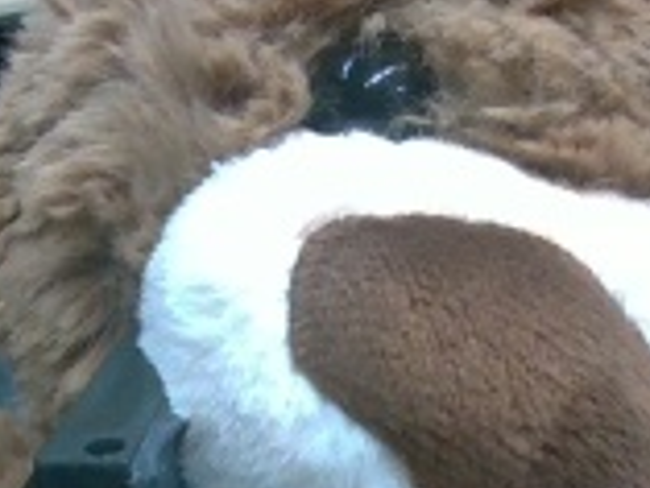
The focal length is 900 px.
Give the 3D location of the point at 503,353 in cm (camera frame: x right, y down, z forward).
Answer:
(1.6, 1.0, 7.8)

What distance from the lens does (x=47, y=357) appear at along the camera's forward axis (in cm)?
10.5

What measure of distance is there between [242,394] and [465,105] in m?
0.038

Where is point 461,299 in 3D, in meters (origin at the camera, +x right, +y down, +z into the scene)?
(0.012, 0.005, 0.081)

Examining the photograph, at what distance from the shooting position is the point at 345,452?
0.078m

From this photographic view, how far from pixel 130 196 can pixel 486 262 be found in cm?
4.0

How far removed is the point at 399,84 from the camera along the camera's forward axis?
0.316 ft

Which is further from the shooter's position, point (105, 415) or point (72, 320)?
point (72, 320)

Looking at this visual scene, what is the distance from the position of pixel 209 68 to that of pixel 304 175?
0.017m

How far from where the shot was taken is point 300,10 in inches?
3.85

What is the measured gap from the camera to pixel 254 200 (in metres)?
0.088

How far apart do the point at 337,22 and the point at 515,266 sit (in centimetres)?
3.3

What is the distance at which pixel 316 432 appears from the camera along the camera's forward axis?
0.078 m

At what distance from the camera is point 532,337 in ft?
0.261

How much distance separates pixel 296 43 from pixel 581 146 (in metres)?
0.032

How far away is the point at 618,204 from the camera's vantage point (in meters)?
0.091

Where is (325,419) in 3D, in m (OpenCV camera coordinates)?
(0.000, 0.016, 0.078)

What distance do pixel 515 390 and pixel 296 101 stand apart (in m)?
0.038

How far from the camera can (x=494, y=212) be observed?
0.088 metres
